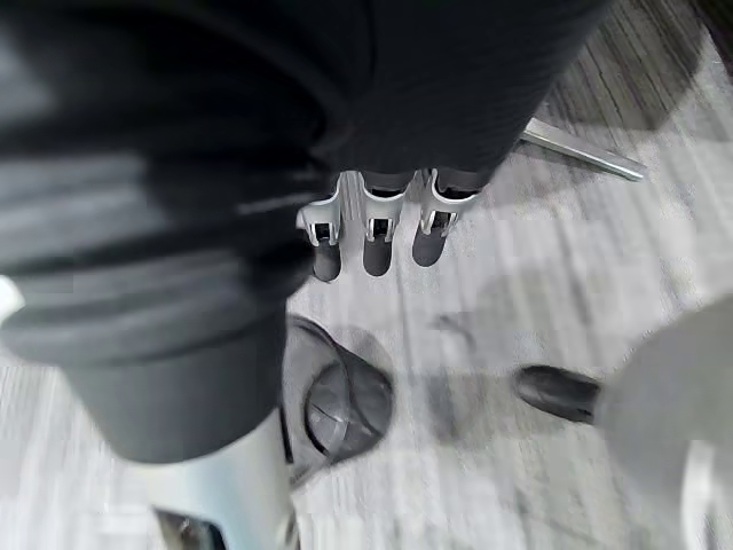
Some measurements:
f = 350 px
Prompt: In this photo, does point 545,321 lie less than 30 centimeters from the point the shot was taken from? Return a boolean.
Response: false

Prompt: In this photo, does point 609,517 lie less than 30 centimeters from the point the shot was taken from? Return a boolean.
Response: false

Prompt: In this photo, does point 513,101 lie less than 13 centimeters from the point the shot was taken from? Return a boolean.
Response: true

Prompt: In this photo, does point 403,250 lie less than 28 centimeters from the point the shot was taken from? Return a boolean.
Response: false

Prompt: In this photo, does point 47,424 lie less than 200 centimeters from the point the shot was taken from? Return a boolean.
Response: true

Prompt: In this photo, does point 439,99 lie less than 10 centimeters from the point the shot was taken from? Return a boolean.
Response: true

